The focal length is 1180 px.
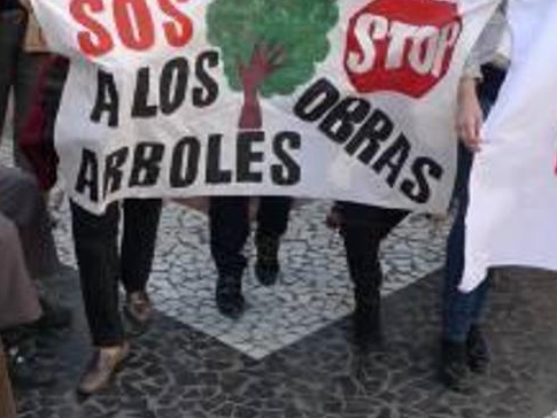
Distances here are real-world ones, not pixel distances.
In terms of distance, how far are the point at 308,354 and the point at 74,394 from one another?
31.2 inches

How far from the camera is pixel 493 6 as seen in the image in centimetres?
346

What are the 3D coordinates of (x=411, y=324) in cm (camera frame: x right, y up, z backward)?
(47, -41, -419)

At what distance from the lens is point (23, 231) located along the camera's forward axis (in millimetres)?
3851

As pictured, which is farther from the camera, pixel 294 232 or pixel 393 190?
pixel 294 232

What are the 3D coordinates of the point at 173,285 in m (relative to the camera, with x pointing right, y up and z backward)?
(-0.39, -0.29, -4.43)

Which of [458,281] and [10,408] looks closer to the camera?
[10,408]

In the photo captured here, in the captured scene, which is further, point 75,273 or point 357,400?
point 75,273

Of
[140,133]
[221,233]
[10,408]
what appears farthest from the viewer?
[221,233]

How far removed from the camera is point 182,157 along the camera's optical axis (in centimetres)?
362

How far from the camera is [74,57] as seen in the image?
3.38 meters

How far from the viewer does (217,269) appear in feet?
14.3

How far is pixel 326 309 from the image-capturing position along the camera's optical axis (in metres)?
4.26

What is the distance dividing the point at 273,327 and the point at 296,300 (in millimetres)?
255

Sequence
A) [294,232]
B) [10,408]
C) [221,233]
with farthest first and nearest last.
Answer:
1. [294,232]
2. [221,233]
3. [10,408]

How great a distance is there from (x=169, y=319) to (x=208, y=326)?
15cm

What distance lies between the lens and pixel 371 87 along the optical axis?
3.65 metres

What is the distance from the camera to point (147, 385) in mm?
3683

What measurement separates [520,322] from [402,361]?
0.57 metres

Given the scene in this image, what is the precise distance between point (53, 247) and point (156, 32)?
3.05 ft

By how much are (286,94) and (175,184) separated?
442 millimetres

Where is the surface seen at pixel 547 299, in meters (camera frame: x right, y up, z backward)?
(0.99, -0.33, -4.46)

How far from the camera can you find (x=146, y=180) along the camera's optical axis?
3.59 meters
